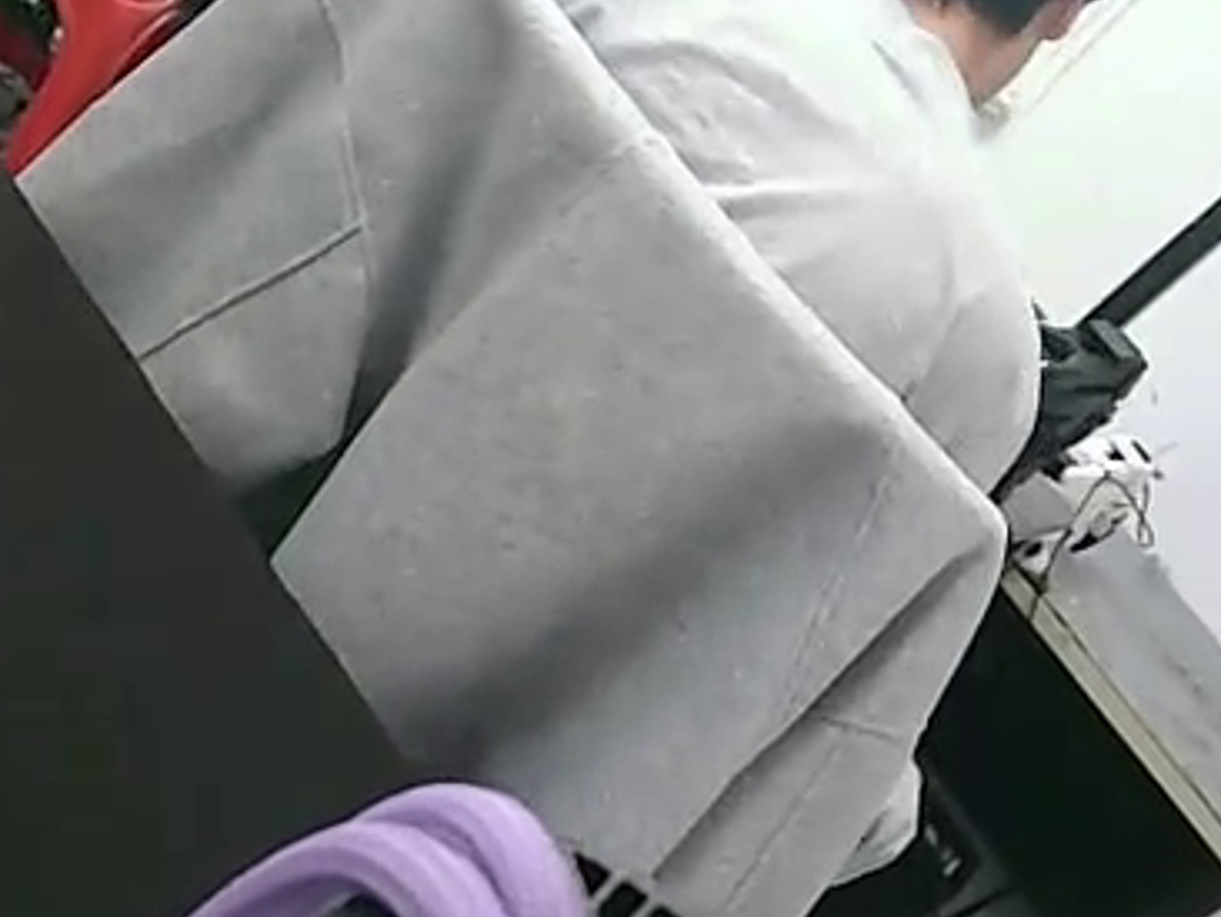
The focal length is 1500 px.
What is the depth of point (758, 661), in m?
0.755
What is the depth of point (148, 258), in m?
0.826
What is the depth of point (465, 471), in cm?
77.9
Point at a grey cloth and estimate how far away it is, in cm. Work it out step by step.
Location: (642, 565)
Edges: (189, 31), (867, 825)
Size in the image = sqrt((867 - 189)^2 + (825 - 31)^2) = 1044 px
Real size: about 54.9 cm
Depth = focal length * real size / size in the image = 1500 * 54.9 / 1044 = 78.9 cm
